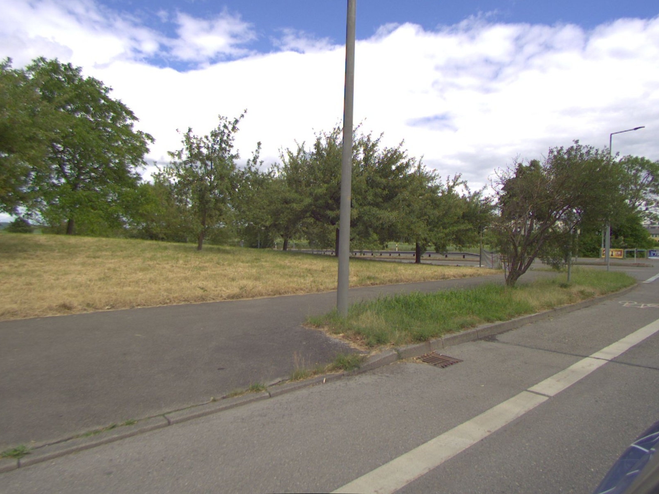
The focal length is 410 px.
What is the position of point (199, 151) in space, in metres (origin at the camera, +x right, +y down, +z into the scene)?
(-5.15, -3.64, 15.91)

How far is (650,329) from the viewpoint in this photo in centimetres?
734

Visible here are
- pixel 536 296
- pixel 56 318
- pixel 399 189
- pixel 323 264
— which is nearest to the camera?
pixel 56 318

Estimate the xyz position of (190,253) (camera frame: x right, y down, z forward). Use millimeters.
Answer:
(-4850, 226, 14117)

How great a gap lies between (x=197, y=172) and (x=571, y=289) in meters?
13.7

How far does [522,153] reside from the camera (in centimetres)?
994

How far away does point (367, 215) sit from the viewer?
1667cm

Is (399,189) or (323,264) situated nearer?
(323,264)

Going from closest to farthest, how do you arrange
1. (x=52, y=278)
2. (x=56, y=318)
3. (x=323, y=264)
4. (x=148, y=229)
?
(x=56, y=318)
(x=52, y=278)
(x=323, y=264)
(x=148, y=229)

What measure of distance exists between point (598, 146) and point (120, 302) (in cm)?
1122

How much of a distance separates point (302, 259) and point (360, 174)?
5191mm

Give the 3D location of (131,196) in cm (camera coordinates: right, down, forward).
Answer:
(-1055, -260, 2132)

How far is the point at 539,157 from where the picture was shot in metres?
9.71

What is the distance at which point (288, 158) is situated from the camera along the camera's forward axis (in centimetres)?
1959

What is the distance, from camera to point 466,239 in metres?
23.8

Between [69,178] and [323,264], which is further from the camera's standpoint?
[69,178]

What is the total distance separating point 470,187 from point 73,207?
22789 mm

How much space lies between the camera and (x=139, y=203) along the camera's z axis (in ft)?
71.3

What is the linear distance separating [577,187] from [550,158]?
123 cm

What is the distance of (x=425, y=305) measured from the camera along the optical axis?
7252mm

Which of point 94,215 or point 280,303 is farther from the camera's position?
point 94,215

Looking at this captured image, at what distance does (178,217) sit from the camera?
107 ft

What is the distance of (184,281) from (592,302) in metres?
10.0
